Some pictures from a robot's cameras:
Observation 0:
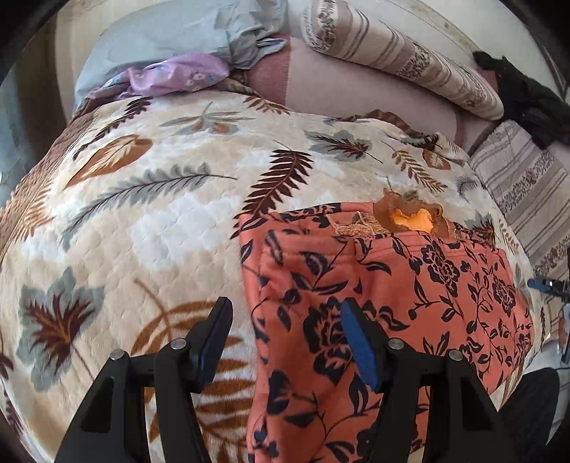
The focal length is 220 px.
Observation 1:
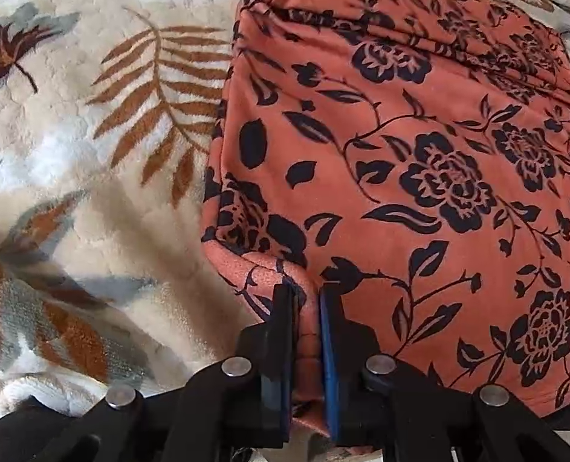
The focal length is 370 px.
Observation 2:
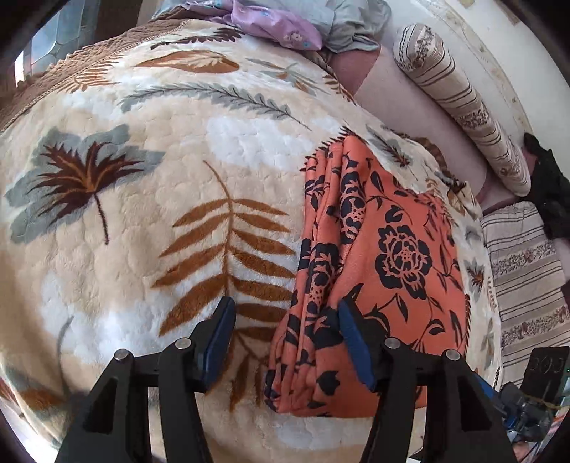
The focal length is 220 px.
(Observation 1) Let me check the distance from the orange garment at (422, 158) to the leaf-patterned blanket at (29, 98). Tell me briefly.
My estimate is 252 mm.

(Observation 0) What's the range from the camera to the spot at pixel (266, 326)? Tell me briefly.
It's about 137 mm away.

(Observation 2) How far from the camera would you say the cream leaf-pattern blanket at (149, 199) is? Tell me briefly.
Somewhere near 128 mm.

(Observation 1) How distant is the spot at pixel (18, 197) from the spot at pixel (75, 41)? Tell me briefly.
Looks like 124 mm.

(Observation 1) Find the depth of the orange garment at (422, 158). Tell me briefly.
Somewhere near 223 mm.

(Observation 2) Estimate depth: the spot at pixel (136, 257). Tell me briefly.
The depth is 108 mm.

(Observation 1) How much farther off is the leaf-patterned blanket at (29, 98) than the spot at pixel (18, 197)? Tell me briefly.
Just about 25 mm.

